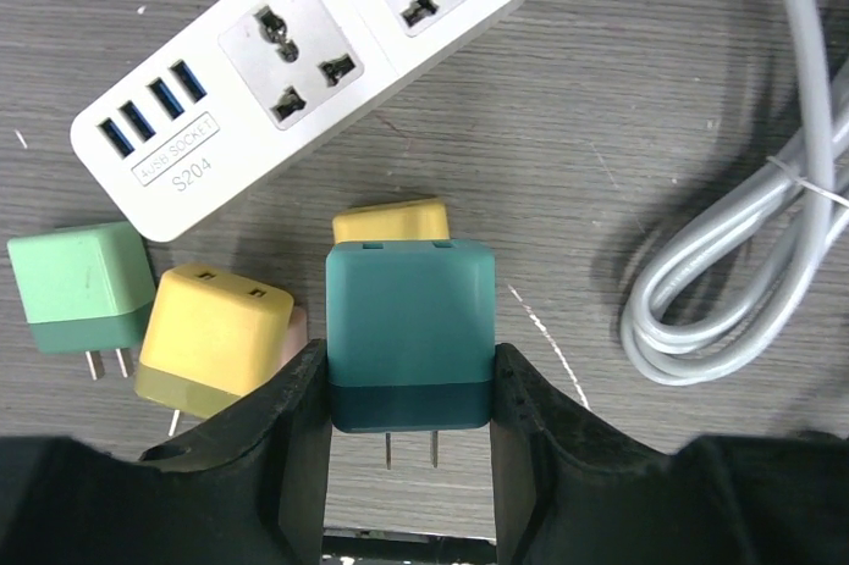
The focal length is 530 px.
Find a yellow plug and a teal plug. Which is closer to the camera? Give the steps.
Yellow plug: at (220, 317), depth ≈ 16.7 cm
Teal plug: at (411, 289), depth ≈ 12.3 cm
Depths: 12.3 < 16.7
Closer: teal plug
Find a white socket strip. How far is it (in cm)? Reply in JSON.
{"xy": [277, 67], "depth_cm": 16.2}
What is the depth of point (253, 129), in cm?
16.8
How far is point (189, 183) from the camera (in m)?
0.174
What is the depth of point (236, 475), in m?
0.067
